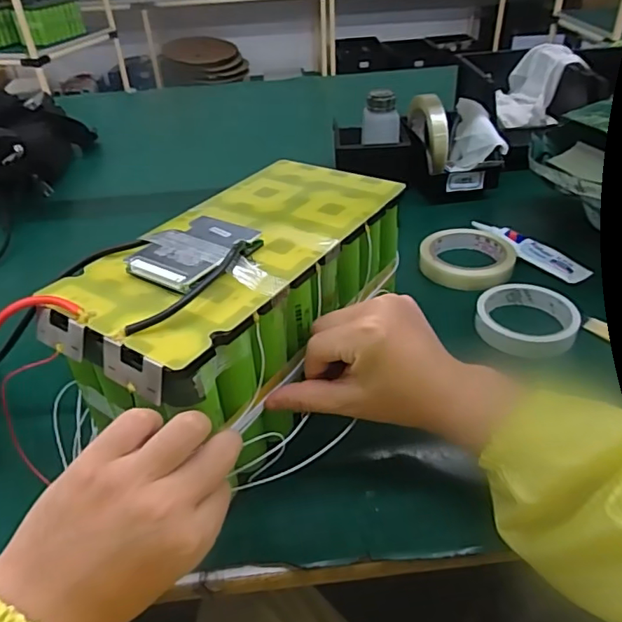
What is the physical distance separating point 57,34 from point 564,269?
2.247 metres

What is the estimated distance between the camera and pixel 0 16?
2.007m

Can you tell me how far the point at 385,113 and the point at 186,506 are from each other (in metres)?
0.617

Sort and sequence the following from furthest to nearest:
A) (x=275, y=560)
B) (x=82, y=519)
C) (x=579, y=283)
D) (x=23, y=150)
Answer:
(x=23, y=150), (x=579, y=283), (x=275, y=560), (x=82, y=519)

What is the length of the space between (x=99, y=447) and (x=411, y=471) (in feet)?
0.738

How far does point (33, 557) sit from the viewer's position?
24.7 cm

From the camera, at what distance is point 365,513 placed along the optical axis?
0.363 metres

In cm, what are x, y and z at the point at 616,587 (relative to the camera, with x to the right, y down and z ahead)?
(16.6, 15.0, 28.6)

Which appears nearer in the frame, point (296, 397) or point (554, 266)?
point (296, 397)

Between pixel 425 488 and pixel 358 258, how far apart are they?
0.178 m

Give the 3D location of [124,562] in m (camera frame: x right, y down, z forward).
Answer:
(-0.086, 0.116, 0.241)

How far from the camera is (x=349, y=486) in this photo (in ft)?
1.255

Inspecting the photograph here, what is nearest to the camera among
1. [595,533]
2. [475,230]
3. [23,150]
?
[595,533]

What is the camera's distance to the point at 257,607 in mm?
526

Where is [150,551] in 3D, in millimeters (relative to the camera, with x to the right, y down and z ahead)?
(-74, 111, 243)

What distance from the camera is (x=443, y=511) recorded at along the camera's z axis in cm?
36.3

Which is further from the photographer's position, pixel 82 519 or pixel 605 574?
pixel 605 574

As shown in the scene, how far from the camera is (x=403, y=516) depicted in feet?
1.181

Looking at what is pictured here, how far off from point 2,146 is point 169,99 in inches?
21.94

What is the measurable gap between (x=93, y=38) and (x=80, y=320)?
230.3cm

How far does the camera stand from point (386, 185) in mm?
454

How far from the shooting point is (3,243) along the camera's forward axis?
695 mm

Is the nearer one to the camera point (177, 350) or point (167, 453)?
point (167, 453)
